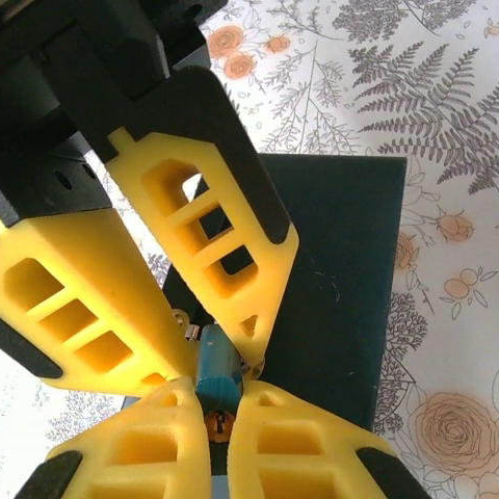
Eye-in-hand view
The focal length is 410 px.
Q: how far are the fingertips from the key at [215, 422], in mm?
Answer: Estimated at 14 mm.
